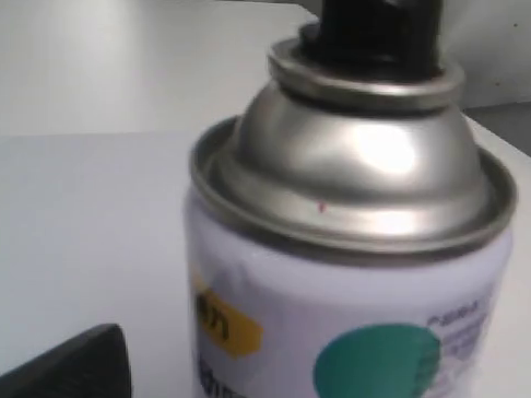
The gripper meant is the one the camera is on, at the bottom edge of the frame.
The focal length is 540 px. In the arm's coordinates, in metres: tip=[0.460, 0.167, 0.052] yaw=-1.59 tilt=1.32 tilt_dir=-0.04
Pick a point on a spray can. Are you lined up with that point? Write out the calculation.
Spray can: pixel (347, 212)
Going straight down, the gripper lands at: (348, 391)
Error right in the image ~ -0.008 m
Error up in the image ~ -0.014 m (measured parallel to the ground, though from here the point appears above the landing spot)
Image right, in the arm's axes = (cos(yaw), sin(yaw)) = (cos(-1.59), sin(-1.59)) = (-0.019, -1.000)
Image up, in the arm's axes = (-sin(yaw), cos(yaw)) = (1.000, -0.019)
Move = error right * image right + error up * image up = -0.008 * (-0.019, -1.000) + (-0.014) * (1.000, -0.019) = (-0.014, 0.008) m
Target = tip + move = (0.460, 0.167) + (-0.014, 0.008) = (0.446, 0.175) m
Length of the move = sqrt((-0.014)**2 + 0.008**2) = 0.016 m
Lined up (within 0.02 m)? 0.016 < 0.02, so yes
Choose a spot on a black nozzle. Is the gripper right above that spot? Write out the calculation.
Black nozzle: pixel (365, 38)
Going straight down, the gripper lands at: (348, 391)
Error right in the image ~ -0.007 m (measured parallel to the ground, though from here the point appears right of the landing spot)
Error up in the image ~ 0.002 m
Image right, in the arm's axes = (cos(yaw), sin(yaw)) = (cos(-1.59), sin(-1.59)) = (-0.019, -1.000)
Image up, in the arm's axes = (-sin(yaw), cos(yaw)) = (1.000, -0.019)
Move = error right * image right + error up * image up = -0.007 * (-0.019, -1.000) + 0.002 * (1.000, -0.019) = (0.002, 0.007) m
Target = tip + move = (0.460, 0.167) + (0.002, 0.007) = (0.462, 0.174) m
Length of the move = sqrt(0.002**2 + 0.007**2) = 0.007 m
Lined up (within 0.02 m)? 0.007 < 0.02, so yes
